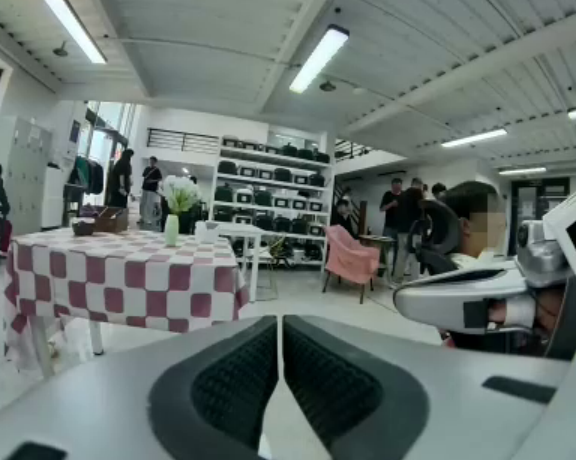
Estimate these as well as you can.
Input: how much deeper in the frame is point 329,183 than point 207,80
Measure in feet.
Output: 3.1 feet
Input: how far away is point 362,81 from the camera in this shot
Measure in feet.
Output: 8.8 feet
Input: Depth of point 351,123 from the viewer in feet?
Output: 13.5 feet
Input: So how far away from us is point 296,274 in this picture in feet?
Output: 11.6 feet
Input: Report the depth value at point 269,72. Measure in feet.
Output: 8.8 feet
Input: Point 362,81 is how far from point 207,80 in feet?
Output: 7.6 feet
